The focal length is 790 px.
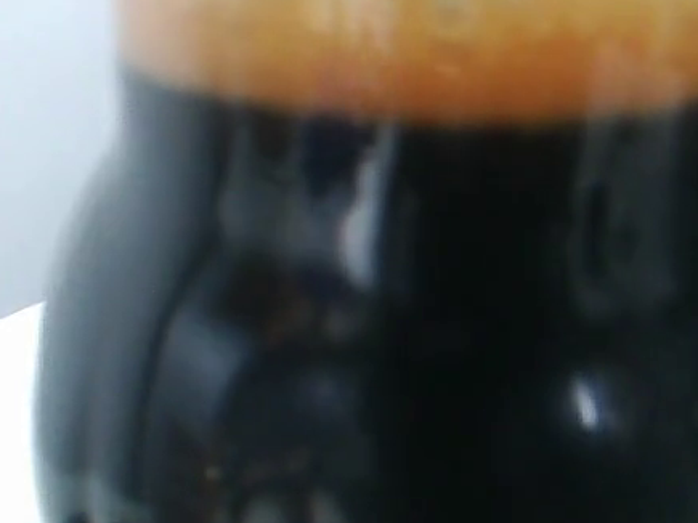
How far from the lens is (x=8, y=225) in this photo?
885 millimetres

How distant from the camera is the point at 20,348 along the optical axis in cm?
54.0

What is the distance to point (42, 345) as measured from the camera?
22.29 inches

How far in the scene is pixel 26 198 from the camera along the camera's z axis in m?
0.891

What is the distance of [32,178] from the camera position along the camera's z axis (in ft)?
2.917

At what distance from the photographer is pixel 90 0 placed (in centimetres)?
88.0

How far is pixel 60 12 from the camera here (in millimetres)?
859
